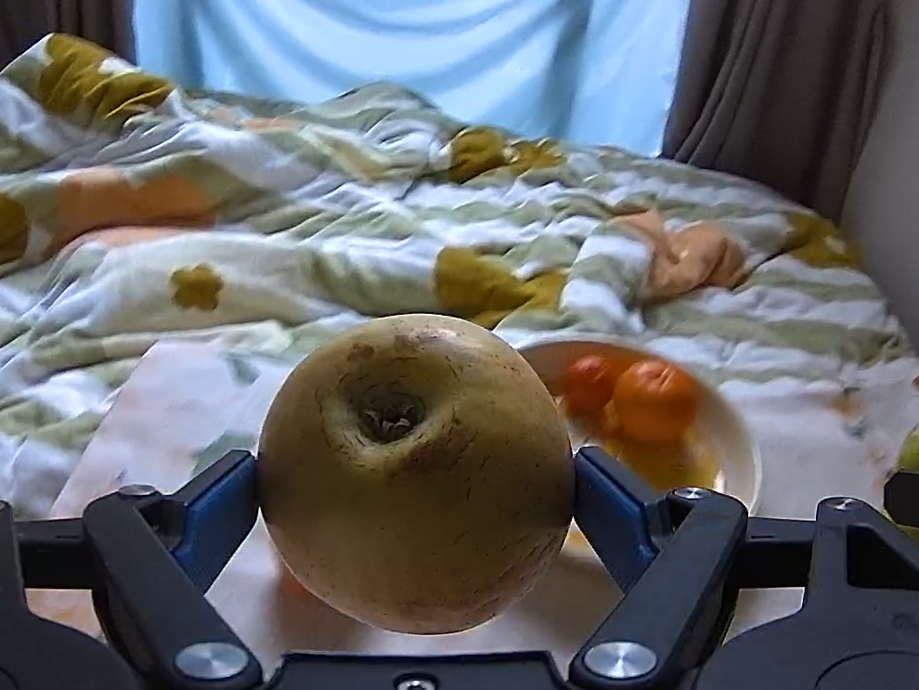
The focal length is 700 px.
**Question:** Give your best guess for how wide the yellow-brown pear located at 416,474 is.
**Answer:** Probably around 2.3 inches.

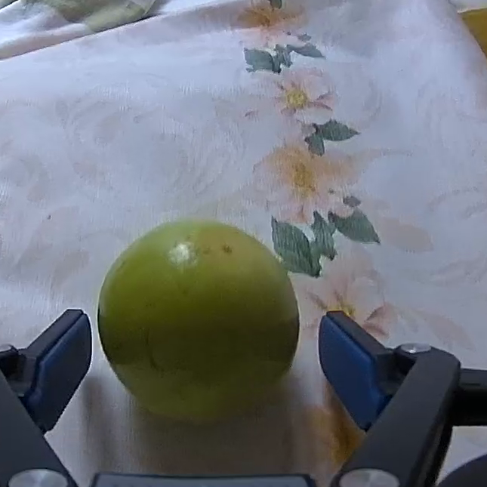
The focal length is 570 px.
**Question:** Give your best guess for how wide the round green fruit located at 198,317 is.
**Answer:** Probably around 1.8 inches.

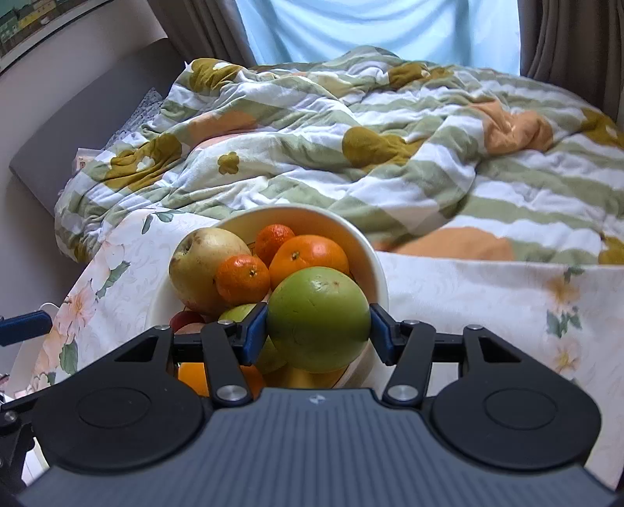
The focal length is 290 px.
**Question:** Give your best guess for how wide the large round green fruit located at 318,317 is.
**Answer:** Probably around 1.8 inches.

